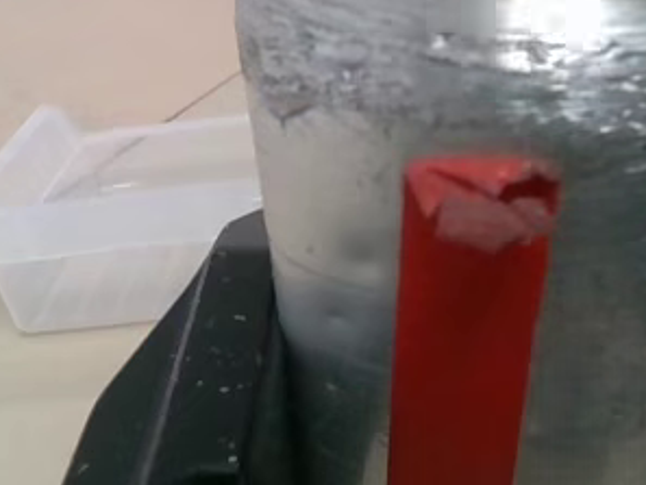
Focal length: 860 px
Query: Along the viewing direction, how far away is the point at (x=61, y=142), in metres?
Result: 0.358 metres, roughly.
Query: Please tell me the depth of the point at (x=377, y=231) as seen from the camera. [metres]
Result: It's about 0.060 metres away.
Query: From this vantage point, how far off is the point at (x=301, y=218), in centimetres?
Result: Maybe 6.3 centimetres.
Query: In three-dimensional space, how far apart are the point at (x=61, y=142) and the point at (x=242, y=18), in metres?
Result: 0.312 metres or so.
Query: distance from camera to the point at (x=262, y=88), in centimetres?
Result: 6.2 centimetres from the camera.
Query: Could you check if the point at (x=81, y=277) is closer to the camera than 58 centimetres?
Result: Yep.
